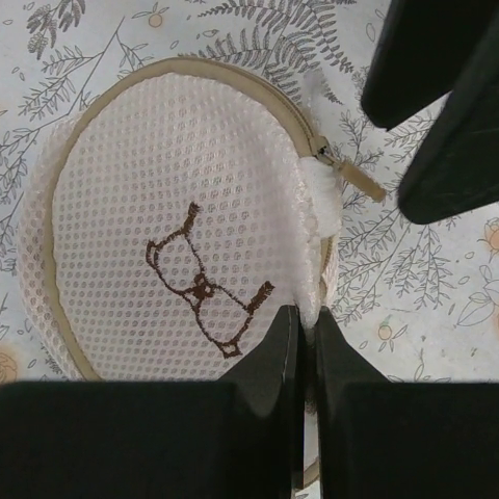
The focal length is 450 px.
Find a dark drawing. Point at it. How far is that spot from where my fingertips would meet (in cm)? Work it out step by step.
Where the fingertips would meet: at (308, 310), depth ≈ 14.9 cm
Dark drawing: at (201, 291), depth ≈ 16.8 cm
Ahead = object depth - fingertip depth = 16.8 - 14.9 = 1.9 cm
Right of the fingertips ≈ -4.1 cm
Down from the fingertips ≈ -0.5 cm
Distance = sqrt(ahead^2 + right^2 + down^2) = sqrt(1.9^2 + (-4.1)^2 + (-0.5)^2) = 4.5 cm
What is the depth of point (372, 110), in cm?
13.2
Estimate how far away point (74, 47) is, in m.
0.263
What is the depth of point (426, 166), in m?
0.097
